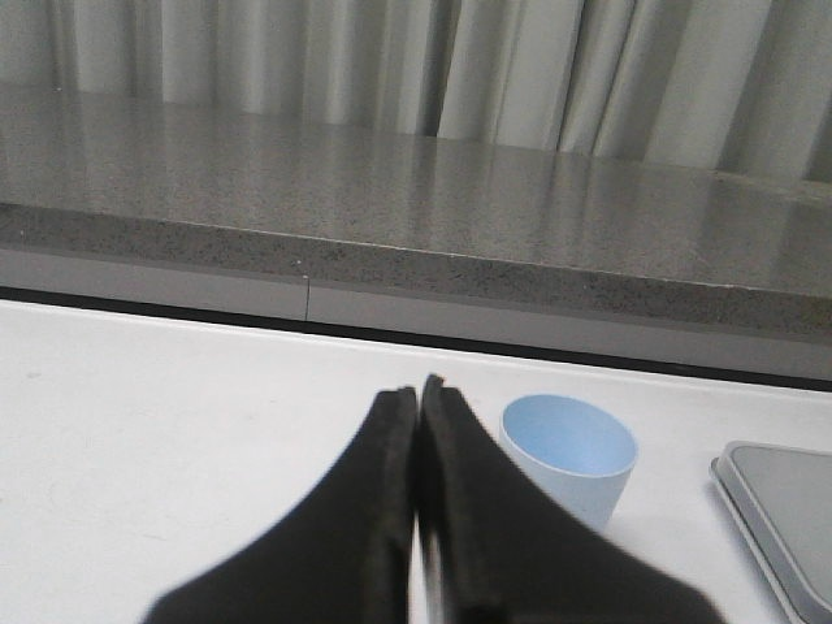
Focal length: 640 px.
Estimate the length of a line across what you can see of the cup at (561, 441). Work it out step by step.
True span: about 7.8 cm
Edge pixels: (511, 404), (623, 488)
Span in pixels = sqrt((623 - 511)^2 + (488 - 404)^2) = 140 px
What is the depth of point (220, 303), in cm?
60.5
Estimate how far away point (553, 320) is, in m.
0.60
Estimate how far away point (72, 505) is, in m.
0.38
